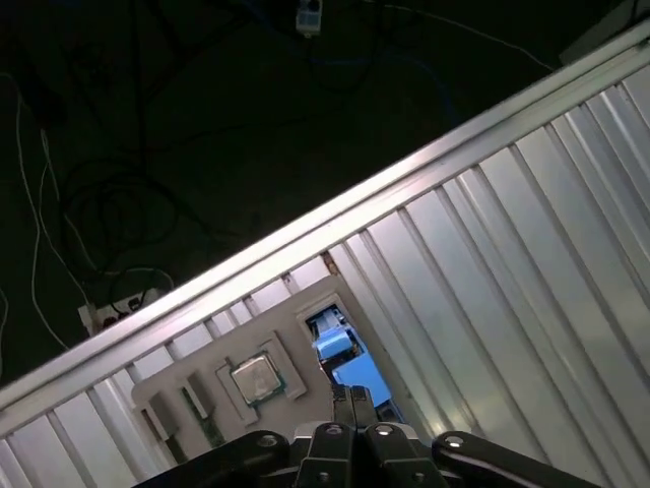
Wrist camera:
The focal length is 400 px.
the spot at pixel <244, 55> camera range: 1.188m
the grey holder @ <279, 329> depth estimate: 0.347m
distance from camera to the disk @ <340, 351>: 0.197m
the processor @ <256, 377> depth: 0.334m
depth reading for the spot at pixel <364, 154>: 1.202m
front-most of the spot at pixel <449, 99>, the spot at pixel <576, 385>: the spot at pixel <576, 385>
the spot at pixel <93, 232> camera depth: 1.176m
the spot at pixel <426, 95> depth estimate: 1.215m
